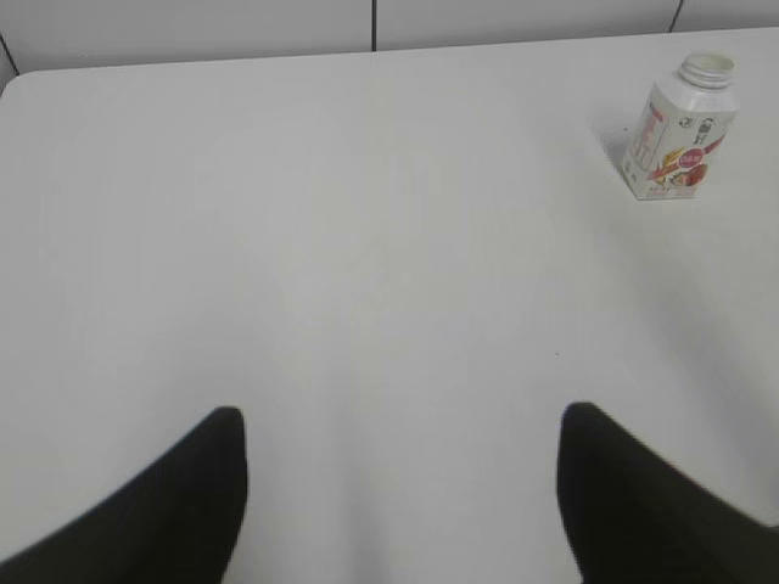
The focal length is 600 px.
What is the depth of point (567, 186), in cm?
45.4
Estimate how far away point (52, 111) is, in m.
0.521
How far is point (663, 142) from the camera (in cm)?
40.6
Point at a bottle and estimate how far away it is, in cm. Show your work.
Pixel: (690, 110)
Edge pixels: (645, 109), (719, 146)
Size in the image = √((719 - 645)² + (146 - 109)²) = 83 px
Actual size ≈ 5.4 cm
Depth = focal length · actual size / size in the image = 600 · 5.4 / 83 = 39.0 cm
